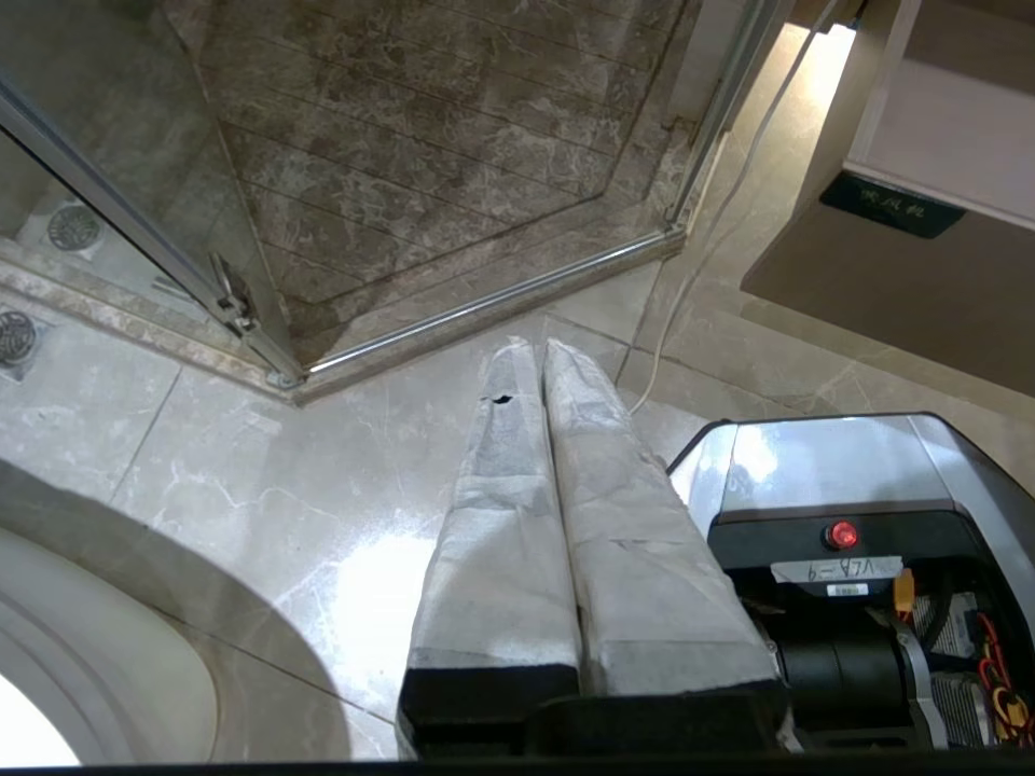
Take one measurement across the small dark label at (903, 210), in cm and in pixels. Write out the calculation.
Physical span ≈ 9.5 cm
Edges: (828, 186), (951, 226)
Span in the image = √((951 - 828)² + (226 - 186)²) = 129 px
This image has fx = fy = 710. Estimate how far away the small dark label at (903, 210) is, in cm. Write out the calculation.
Depth = focal length · physical span / span in the image = 710 · 9.5 / 129 = 52.3 cm
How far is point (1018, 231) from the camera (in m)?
0.513
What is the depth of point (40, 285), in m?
1.003
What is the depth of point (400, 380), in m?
0.961
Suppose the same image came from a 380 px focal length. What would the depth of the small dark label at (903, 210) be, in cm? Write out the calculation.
Depth = focal length · physical span / span in the image = 380 · 9.5 / 129 = 28.0 cm
